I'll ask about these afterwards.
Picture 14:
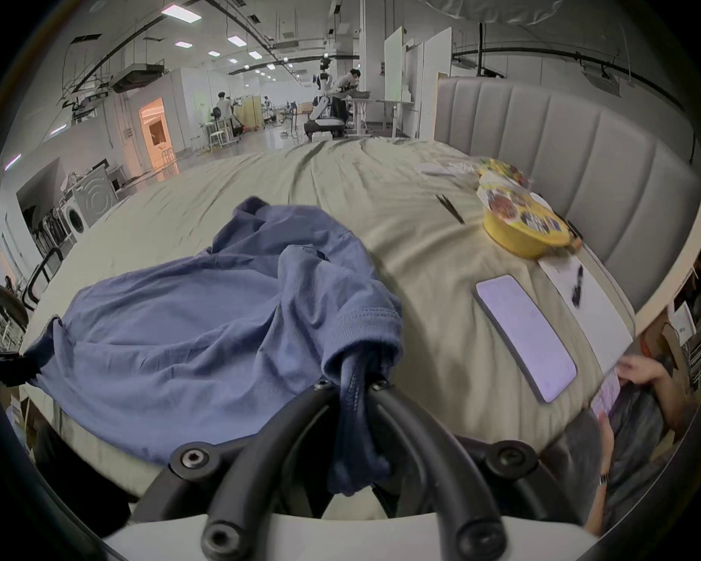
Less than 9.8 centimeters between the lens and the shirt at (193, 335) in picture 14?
No
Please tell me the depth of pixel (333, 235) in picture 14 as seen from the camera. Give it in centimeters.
25.5 centimeters
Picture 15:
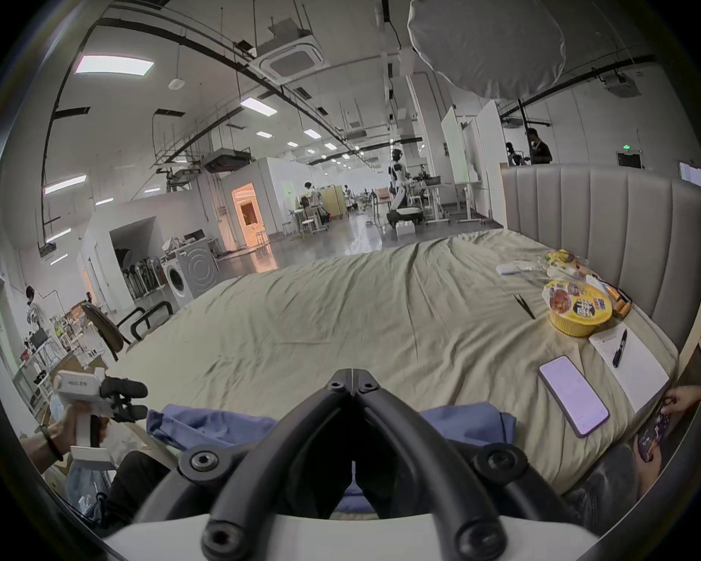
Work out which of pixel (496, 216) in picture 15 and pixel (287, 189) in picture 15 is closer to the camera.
Pixel (496, 216) in picture 15
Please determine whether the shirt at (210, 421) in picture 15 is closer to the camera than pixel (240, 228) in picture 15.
Yes
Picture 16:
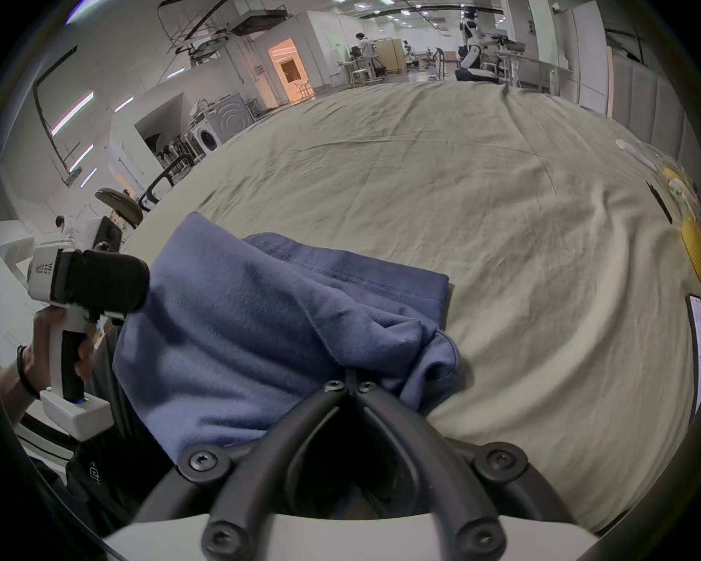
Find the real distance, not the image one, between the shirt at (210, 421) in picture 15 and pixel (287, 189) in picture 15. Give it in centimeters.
780.2 centimeters
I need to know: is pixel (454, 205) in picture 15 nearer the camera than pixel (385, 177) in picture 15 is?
Yes
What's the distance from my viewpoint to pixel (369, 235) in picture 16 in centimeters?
16.3 centimeters
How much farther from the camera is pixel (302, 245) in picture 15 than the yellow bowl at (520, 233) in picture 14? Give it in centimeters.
469.0 centimeters
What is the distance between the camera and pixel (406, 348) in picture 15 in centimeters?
43.5 centimeters
